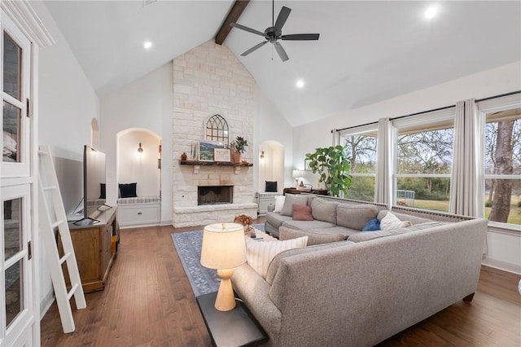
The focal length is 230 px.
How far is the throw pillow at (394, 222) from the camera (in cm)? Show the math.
Opposite edges: (380, 226), (410, 221)
True size ≈ 35.8 cm
Size in pixels = √((410 − 380)² + (226 − 221)²) = 30 px
Depth = focal length × true size ÷ size in pixels = 230 × 35.8 ÷ 30 = 274.5 cm
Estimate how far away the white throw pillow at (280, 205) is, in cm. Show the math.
Opposite edges: (280, 195), (278, 212)
True size ≈ 35.5 cm
Size in pixels = √((280 − 278)² + (212 − 195)²) = 17 px
Depth = focal length × true size ÷ size in pixels = 230 × 35.5 ÷ 17 = 480.3 cm
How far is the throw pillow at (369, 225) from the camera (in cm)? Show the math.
Opposite edges: (362, 229), (380, 228)
True size ≈ 23.0 cm
Size in pixels = √((380 − 362)² + (229 − 228)²) = 18 px
Depth = focal length × true size ÷ size in pixels = 230 × 23.0 ÷ 18 = 293.9 cm
